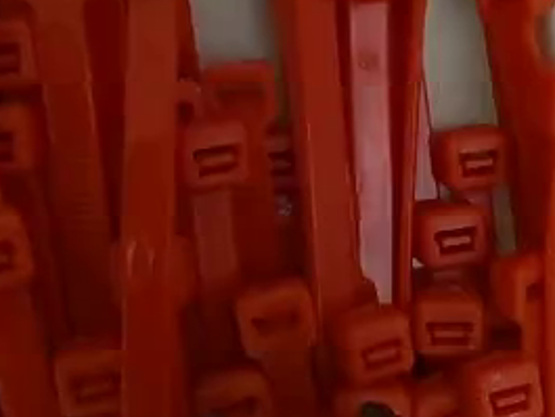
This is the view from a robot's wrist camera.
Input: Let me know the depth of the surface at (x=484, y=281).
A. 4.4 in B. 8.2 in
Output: A.
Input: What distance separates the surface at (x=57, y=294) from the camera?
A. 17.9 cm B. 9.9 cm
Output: B.
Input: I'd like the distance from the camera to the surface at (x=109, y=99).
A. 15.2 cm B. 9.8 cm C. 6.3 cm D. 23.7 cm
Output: B.
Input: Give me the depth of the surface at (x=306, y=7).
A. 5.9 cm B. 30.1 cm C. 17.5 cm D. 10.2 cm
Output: D.
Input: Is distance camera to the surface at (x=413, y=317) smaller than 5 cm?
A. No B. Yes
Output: A.
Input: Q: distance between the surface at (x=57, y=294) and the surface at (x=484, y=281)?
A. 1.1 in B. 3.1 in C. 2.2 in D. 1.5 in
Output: C.
